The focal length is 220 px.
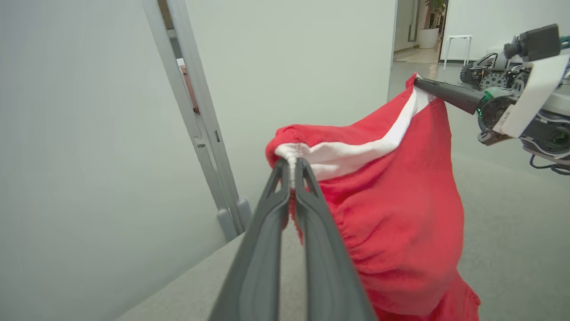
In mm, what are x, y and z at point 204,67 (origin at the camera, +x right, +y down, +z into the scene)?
(-206, -219, 553)

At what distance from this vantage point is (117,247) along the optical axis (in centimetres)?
55.8

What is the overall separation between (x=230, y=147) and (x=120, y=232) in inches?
14.42

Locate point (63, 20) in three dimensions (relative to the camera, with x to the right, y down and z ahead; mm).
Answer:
(-409, -244, 374)

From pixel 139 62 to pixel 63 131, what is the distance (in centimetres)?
20.8

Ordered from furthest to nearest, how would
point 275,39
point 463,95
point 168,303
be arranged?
point 275,39 → point 168,303 → point 463,95

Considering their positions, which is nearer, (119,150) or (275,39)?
(119,150)

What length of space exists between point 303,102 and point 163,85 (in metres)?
0.46

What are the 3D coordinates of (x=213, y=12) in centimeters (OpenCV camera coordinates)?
(-17.7, -34.3, 52.5)

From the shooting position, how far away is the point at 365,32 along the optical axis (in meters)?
0.90

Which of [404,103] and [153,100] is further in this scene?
[153,100]

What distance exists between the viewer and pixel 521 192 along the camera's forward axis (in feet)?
1.49

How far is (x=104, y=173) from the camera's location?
19.41 inches

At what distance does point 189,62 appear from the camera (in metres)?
0.53

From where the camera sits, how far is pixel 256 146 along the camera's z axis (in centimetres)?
73.2

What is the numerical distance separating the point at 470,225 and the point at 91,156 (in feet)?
2.58

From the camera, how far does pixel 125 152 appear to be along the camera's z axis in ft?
1.66

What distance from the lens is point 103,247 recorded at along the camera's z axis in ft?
1.76

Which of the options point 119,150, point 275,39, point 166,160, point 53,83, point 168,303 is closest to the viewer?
point 168,303

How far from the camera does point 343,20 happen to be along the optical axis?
801 millimetres

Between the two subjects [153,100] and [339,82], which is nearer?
[153,100]

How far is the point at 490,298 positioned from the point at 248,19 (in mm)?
746

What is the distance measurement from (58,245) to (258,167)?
54.3cm
